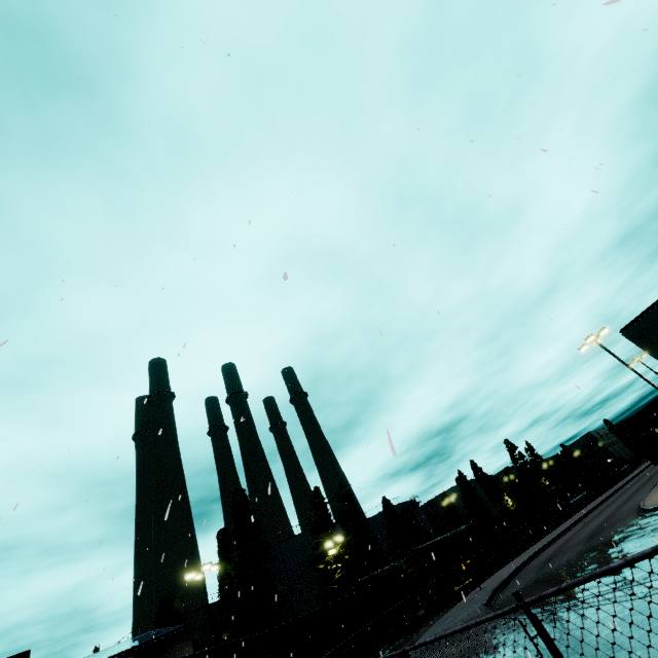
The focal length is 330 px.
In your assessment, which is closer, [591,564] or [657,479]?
[591,564]

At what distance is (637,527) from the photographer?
58.6 ft

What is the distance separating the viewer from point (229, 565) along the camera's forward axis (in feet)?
123

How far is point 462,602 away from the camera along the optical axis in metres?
27.3

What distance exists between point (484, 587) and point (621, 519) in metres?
12.5

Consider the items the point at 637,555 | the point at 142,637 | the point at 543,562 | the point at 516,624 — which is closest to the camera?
the point at 637,555

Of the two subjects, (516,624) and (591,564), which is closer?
(516,624)

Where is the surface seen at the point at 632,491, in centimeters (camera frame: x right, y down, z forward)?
(3454, 1853, 3741)

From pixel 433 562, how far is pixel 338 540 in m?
10.9

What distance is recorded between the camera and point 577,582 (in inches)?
87.8

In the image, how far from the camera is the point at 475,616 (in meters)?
18.3

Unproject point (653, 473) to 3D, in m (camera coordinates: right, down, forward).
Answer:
(45.51, 20.27, 46.16)

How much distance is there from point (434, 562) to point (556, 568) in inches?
593

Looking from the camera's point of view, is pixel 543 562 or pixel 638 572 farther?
pixel 543 562

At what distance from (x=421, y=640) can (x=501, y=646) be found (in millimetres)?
14543

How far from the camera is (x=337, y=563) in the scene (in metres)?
36.8

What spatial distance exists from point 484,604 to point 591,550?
282 inches

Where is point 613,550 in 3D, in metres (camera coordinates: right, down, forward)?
(13.92, 10.85, 16.11)

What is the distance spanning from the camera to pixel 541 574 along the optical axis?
21328 mm

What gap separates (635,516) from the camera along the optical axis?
21.6 metres

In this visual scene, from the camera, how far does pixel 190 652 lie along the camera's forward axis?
2477 cm

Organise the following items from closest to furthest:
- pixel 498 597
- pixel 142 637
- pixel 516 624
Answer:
1. pixel 516 624
2. pixel 498 597
3. pixel 142 637

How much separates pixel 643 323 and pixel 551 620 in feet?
58.4
